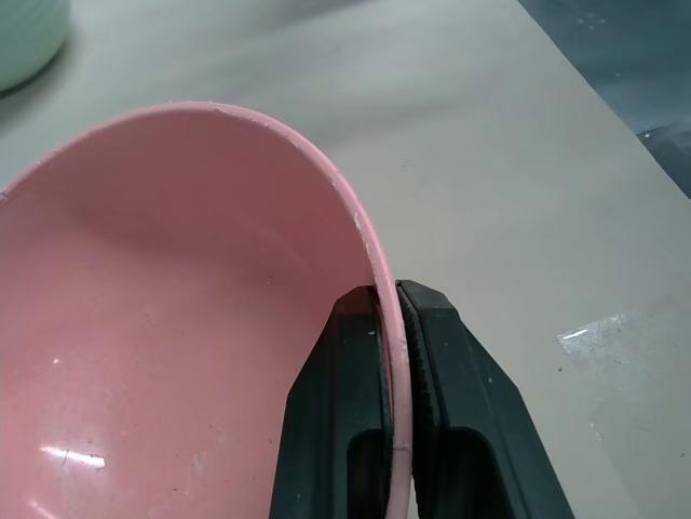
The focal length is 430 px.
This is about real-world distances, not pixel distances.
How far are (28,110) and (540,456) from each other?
0.329 meters

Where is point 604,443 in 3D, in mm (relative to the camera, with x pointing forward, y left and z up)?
(130, -79, -56)

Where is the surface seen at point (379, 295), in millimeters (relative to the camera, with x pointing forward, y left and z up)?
(74, -6, -6)

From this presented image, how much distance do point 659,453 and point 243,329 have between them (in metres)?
0.130

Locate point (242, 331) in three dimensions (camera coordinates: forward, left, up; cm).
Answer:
(13.0, 3.2, -2.1)

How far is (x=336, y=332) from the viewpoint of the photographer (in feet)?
0.228

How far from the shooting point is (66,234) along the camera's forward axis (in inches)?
5.43

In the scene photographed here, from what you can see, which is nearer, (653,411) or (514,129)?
(653,411)

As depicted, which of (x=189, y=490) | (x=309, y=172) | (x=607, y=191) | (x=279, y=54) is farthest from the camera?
(x=279, y=54)

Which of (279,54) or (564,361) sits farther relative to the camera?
(279,54)

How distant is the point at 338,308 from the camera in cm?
7.4

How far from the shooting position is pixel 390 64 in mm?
221

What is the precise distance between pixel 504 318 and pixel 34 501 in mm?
160

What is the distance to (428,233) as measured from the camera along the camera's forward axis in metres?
0.171

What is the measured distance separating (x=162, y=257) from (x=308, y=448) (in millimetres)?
104

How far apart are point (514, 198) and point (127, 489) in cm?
17.0

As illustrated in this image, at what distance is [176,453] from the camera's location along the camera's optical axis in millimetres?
125

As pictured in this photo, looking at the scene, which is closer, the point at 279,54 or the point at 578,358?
the point at 578,358

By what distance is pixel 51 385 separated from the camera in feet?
0.453

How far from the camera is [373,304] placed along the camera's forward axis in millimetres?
75

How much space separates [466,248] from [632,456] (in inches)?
3.33

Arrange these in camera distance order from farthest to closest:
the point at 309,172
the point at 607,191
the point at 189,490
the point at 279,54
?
the point at 279,54, the point at 607,191, the point at 189,490, the point at 309,172

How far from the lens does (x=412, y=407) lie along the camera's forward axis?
2.59 inches
